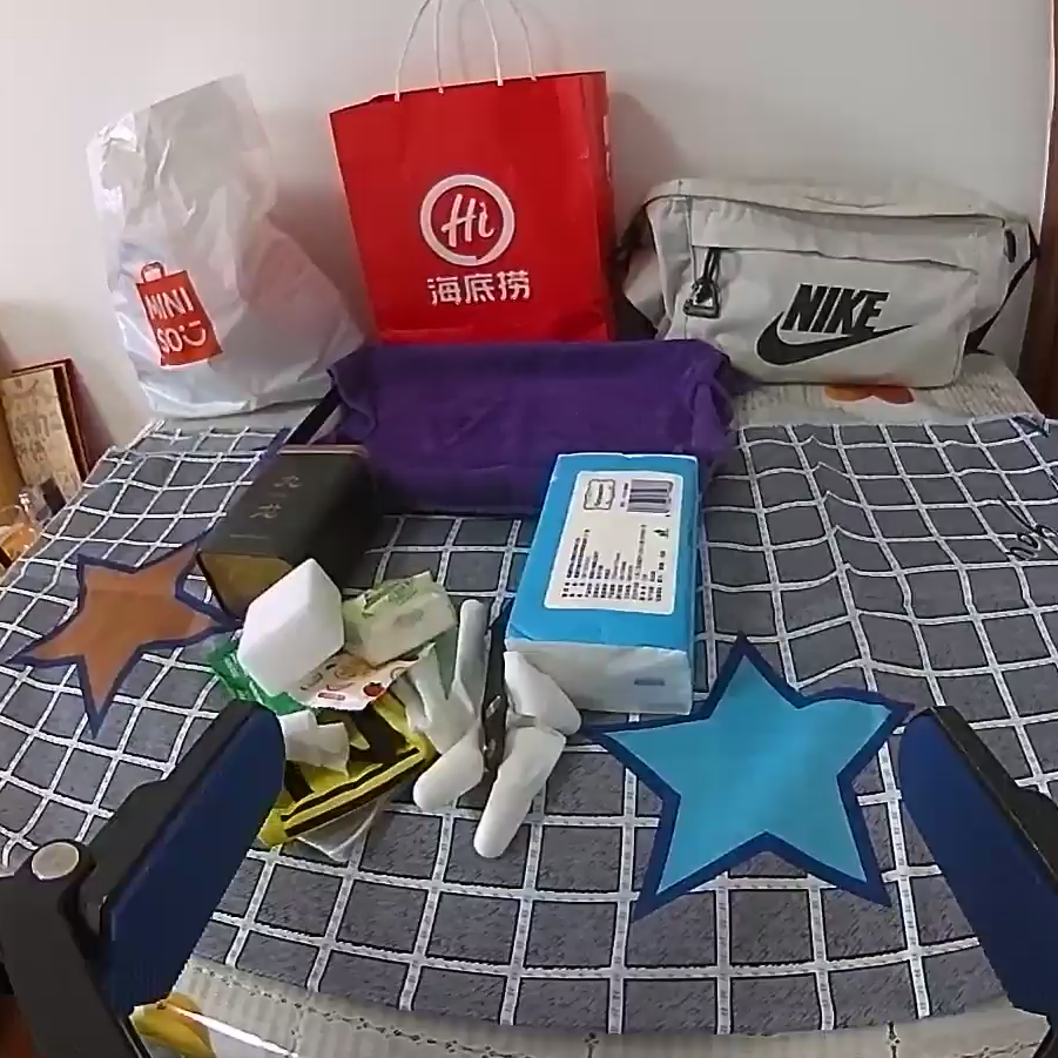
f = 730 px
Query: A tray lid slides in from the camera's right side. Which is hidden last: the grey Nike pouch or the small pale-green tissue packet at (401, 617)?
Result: the small pale-green tissue packet
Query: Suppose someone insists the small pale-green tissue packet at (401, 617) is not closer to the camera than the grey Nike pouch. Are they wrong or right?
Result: wrong
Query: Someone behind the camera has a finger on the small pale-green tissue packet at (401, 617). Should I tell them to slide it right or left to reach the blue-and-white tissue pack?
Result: right
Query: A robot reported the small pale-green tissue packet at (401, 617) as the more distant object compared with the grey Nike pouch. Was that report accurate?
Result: no
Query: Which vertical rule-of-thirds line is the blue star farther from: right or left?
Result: left
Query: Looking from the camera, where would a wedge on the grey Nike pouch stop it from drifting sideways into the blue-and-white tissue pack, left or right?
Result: left
